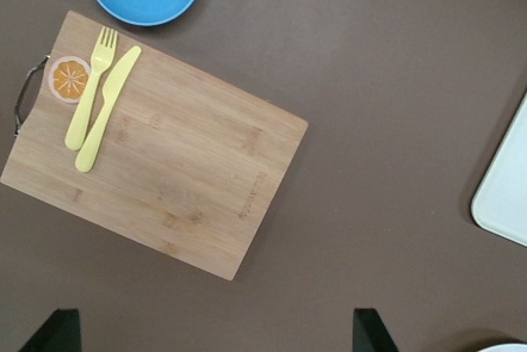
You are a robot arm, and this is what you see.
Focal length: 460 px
[request] What's the sideways correction so the jaws line up with the wooden cutting board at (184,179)?
Options: right by 0.07 meters | left by 0.07 meters
[reply] left by 0.07 meters
[request] If the end effector travels 0.2 meters straight along where it's pointed, does it stop short of the wooden cutting board?
Options: Yes | No
[reply] Yes
